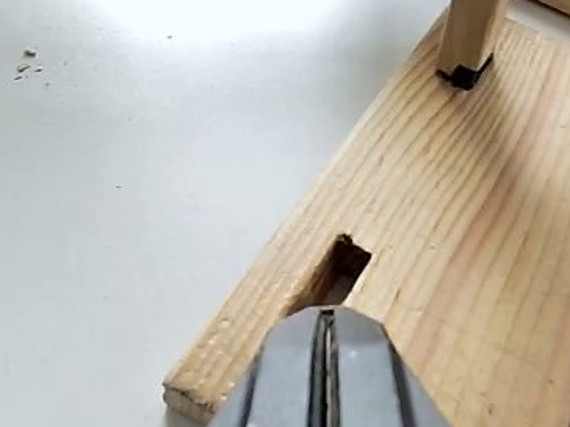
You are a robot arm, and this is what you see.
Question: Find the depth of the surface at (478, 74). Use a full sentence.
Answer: From where the picture was taken, the surface at (478, 74) is about 20.8 centimeters away.

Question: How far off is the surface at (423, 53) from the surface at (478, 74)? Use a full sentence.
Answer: The surface at (423, 53) lies at a distance from the surface at (478, 74) of about 2.6 centimeters.

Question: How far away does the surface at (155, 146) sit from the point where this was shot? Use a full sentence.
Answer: The scene depth at the surface at (155, 146) is 19.9 centimeters.

